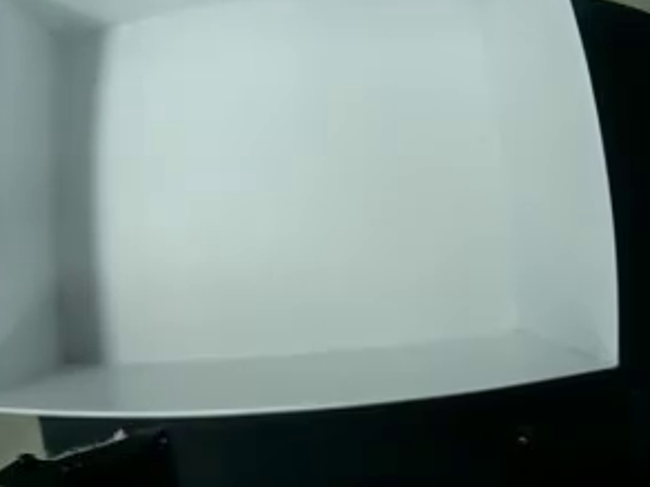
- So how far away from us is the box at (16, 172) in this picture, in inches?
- 11.7 inches.
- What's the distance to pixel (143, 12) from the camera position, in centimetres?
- 34.6 centimetres.
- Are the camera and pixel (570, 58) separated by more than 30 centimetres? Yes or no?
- No.
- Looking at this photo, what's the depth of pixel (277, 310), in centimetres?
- 33.9 centimetres.
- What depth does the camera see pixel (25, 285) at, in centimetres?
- 30.0 centimetres.
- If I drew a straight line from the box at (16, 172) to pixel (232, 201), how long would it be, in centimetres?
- 17.2 centimetres.
